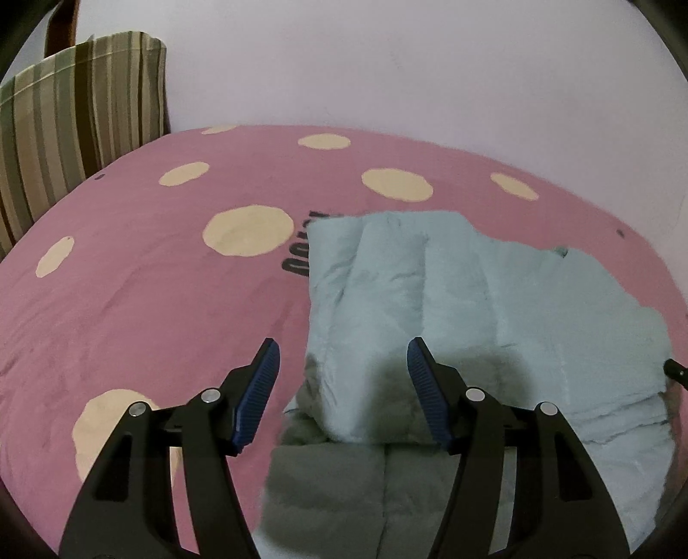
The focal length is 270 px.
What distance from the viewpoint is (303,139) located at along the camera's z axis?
499 millimetres

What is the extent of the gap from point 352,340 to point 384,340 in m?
0.019

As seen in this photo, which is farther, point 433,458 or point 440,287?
point 440,287

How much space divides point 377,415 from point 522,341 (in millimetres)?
125

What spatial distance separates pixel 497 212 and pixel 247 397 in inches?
15.12

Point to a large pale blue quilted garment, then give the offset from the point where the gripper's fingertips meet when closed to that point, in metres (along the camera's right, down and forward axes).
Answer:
(452, 301), offset (0.081, -0.020, 0.055)

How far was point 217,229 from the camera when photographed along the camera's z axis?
0.267 metres

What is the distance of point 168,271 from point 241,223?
0.321ft

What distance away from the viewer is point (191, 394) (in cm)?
14.0

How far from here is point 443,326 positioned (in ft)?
0.559

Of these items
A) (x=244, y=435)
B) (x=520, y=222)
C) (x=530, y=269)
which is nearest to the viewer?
(x=244, y=435)

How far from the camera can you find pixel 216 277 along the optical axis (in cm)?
21.6

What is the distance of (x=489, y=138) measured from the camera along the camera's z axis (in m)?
0.491

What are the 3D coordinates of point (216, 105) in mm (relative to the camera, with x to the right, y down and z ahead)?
(-386, -536, 614)

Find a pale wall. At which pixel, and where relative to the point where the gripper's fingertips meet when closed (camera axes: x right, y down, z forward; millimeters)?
(387,65), offset (102, -527, 320)

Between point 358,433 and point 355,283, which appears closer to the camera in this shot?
point 358,433

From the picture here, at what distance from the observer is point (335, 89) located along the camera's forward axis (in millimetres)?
524

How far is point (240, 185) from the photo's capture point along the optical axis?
13.59 inches

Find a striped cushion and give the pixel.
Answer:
(73, 112)

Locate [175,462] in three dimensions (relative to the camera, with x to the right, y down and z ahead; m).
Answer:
(-0.098, 0.106, 0.106)
